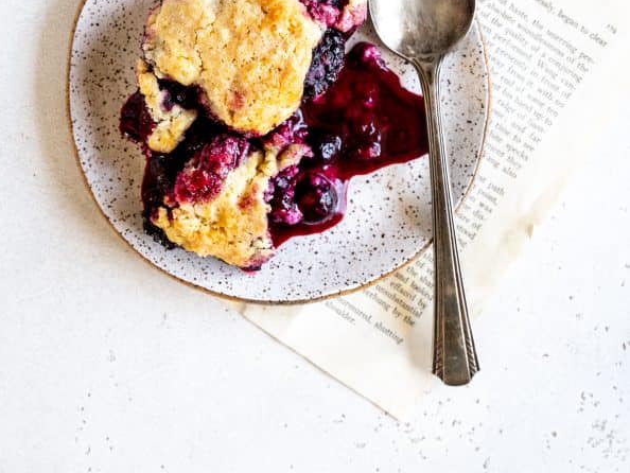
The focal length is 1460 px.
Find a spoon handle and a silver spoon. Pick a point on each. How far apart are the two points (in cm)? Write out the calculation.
Spoon handle: pixel (445, 250), depth ≈ 57.8 cm
Silver spoon: pixel (424, 35), depth ≈ 58.6 cm
Offset in the image plane ≈ 8.6 cm
Depth offset = 58.6 - 57.8 = 0.8 cm
Distance = √(offset in the image plane² + depth offset²) = √(8.6² + 0.8²) = 8.6 cm
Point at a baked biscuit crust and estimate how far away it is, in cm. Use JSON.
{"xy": [235, 41], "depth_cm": 56.0}
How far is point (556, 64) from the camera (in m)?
0.61
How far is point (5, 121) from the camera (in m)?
0.61
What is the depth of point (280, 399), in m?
0.61
